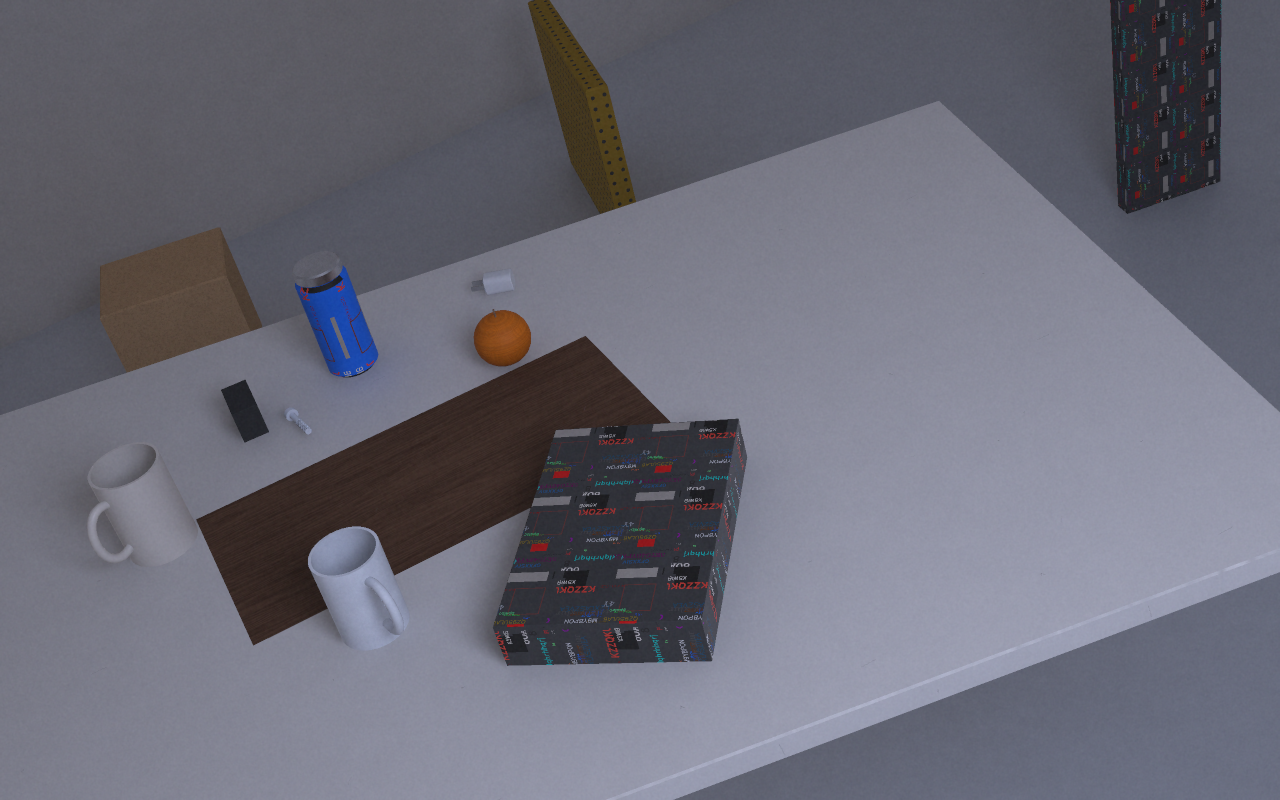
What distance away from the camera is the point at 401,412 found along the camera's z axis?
1.852m

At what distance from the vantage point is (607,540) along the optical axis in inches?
59.74

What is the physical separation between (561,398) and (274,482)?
0.335m

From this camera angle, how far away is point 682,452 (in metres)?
1.598

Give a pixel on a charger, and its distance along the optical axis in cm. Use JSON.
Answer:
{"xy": [495, 282], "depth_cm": 199.8}

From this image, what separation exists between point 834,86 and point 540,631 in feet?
9.610

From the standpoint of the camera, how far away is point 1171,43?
10.459ft

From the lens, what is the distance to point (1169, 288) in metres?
3.160

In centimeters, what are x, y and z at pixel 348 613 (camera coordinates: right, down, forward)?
(-27.6, 20.2, 151.7)

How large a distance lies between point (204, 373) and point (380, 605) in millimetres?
617

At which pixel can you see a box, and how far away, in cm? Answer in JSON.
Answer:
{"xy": [244, 411], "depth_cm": 185.0}

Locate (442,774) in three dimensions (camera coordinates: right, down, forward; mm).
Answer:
(-173, 328, 1401)

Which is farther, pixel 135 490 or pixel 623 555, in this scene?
pixel 135 490

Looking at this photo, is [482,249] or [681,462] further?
[482,249]

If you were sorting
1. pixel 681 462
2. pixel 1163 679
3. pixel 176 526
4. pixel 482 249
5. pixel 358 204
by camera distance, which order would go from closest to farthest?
pixel 681 462 → pixel 176 526 → pixel 1163 679 → pixel 482 249 → pixel 358 204

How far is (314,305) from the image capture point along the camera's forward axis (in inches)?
73.40

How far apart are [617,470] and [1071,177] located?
2.259 metres

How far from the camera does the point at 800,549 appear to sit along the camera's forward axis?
5.018 ft

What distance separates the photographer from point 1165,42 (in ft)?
10.442
